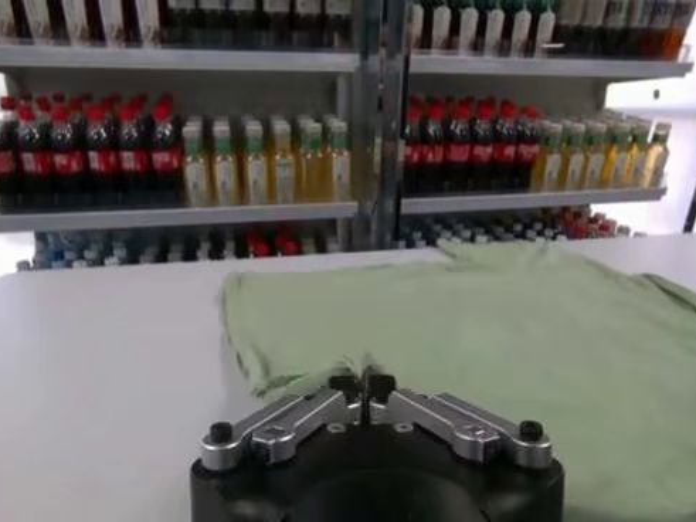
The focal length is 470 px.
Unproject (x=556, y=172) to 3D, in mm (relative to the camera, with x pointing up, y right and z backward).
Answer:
(256, 602, -1361)

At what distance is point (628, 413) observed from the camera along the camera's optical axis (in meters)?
0.402

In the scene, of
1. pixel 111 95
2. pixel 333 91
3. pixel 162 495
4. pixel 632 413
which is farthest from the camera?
pixel 333 91

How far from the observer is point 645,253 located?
764mm

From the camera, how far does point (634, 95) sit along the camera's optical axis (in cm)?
170.6

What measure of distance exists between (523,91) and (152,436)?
1618 millimetres

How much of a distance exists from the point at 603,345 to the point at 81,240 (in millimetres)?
1285

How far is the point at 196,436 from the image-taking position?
360mm

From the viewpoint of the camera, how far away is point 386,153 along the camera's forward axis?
3.638 ft

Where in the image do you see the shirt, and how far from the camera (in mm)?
(559, 342), 504 mm

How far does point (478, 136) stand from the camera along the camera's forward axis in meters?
1.276

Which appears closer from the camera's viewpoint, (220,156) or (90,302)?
(90,302)

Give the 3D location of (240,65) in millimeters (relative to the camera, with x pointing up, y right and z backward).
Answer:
(446, -248, -1060)

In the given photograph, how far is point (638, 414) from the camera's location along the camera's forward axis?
0.400m

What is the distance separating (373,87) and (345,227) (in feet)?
1.623

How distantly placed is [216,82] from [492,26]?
2.518ft

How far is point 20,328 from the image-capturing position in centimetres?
48.9

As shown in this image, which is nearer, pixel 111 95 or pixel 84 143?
pixel 84 143
